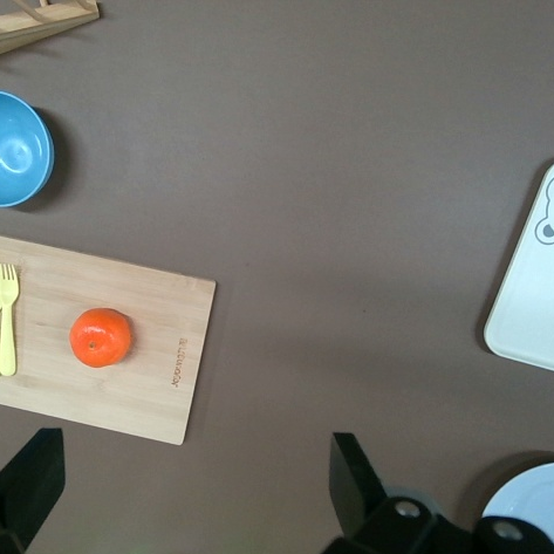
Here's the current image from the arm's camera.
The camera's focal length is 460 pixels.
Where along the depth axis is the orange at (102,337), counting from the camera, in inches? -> 21.9 inches
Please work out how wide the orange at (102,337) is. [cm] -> 7.9 centimetres
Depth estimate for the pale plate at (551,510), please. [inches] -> 24.7 inches
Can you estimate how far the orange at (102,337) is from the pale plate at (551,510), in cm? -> 65.6 centimetres
